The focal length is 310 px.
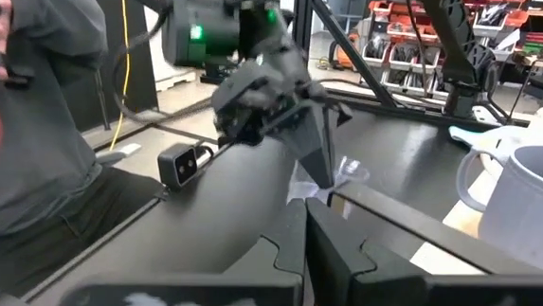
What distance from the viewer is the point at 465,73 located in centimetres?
57.8

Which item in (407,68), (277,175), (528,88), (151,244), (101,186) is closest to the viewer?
(151,244)

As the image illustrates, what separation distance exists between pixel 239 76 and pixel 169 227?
0.19m

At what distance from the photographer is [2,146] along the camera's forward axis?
55.0cm

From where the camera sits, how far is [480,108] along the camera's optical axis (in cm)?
64.0

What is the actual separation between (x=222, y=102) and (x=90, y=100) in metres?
2.27

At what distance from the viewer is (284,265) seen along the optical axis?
0.06 meters

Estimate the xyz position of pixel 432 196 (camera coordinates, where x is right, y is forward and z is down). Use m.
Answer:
(0.216, 0.410, 0.059)

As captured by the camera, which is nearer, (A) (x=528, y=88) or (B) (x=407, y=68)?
(B) (x=407, y=68)

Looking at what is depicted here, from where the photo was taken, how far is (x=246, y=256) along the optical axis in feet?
0.21

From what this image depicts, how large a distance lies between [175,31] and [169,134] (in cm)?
213.4

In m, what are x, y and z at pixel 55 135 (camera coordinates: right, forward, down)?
(-0.443, 0.631, -0.037)

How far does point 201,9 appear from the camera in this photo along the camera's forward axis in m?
0.29

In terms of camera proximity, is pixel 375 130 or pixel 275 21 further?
pixel 375 130

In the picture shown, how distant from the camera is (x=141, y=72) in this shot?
2406 millimetres

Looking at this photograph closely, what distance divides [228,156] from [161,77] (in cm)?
277.2

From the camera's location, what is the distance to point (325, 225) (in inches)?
3.19
